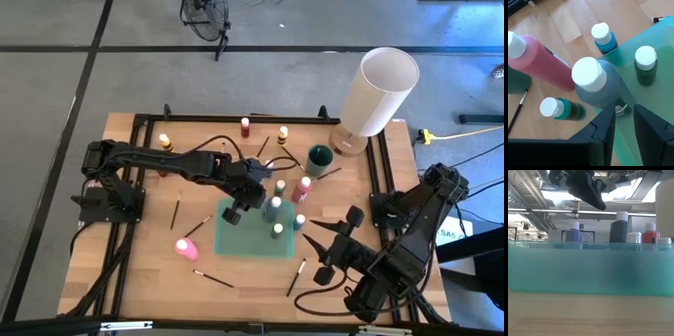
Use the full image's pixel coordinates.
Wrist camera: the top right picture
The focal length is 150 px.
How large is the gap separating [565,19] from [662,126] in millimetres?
373

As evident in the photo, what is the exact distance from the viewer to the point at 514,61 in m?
0.201

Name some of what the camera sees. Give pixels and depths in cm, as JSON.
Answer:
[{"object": "small green bottle", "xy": [646, 65], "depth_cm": 18.2}]

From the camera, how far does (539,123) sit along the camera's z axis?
0.328 metres

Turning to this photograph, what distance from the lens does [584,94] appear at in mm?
146

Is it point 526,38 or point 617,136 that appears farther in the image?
point 617,136

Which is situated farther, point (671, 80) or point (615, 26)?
point (615, 26)

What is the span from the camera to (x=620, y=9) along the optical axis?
333 millimetres

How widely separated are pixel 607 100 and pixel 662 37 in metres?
0.187

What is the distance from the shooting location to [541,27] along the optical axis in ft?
1.314

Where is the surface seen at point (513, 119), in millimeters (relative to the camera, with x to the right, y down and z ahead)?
(-168, 80, 348)

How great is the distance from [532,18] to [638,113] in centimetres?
42.7

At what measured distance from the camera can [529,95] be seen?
35.7 centimetres

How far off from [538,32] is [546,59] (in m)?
0.216

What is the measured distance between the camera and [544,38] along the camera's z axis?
15.23 inches

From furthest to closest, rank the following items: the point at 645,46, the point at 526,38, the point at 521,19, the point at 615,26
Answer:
the point at 521,19
the point at 615,26
the point at 526,38
the point at 645,46

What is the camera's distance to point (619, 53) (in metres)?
0.251

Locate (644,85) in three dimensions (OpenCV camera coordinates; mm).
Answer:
(98, 4, 265)
